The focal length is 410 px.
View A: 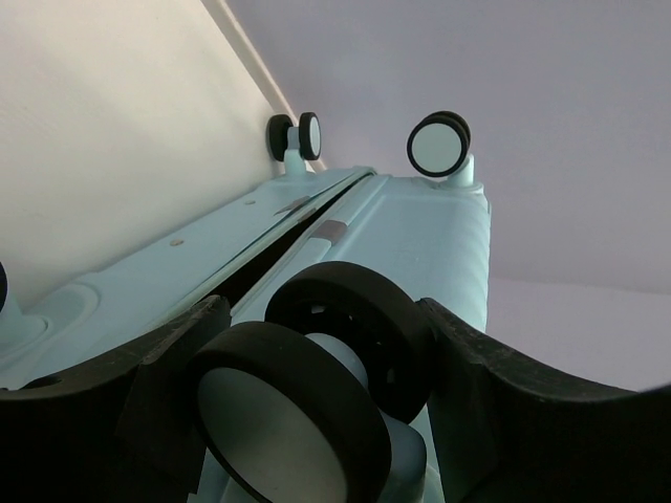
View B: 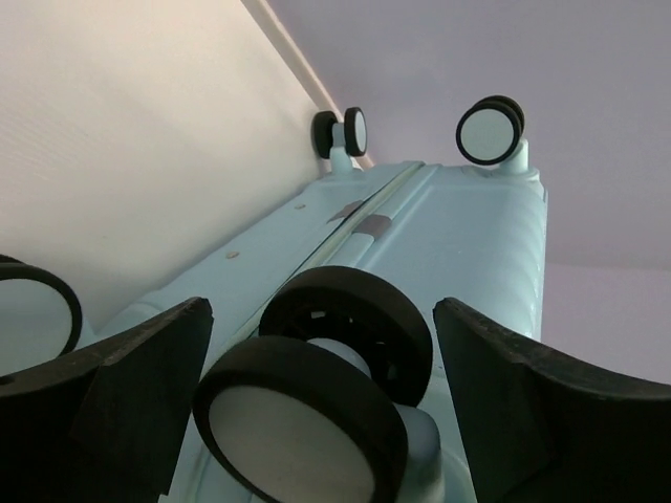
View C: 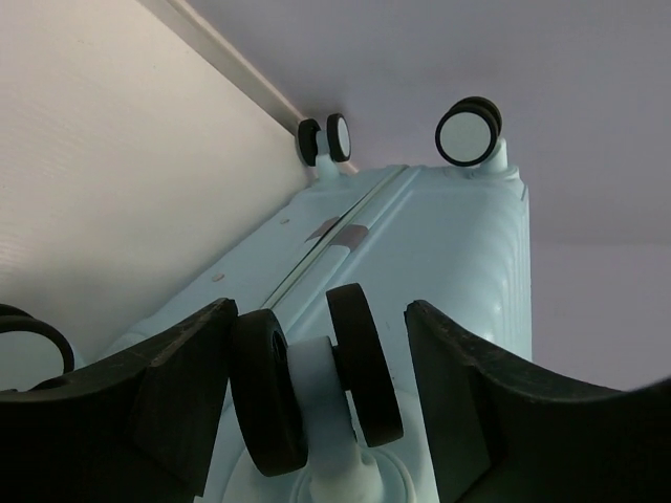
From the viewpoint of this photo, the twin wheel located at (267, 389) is 5 inches away.
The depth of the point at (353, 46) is 14 inches.
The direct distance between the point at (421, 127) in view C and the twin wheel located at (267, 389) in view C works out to 16 inches.
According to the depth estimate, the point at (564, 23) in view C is 12 inches from the camera.
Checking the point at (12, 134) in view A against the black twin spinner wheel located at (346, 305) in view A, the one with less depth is the black twin spinner wheel located at (346, 305) in view A.
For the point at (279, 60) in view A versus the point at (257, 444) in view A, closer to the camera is the point at (257, 444) in view A.
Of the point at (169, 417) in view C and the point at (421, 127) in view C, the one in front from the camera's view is the point at (169, 417) in view C.
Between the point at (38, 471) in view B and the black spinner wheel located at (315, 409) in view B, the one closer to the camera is the point at (38, 471) in view B.
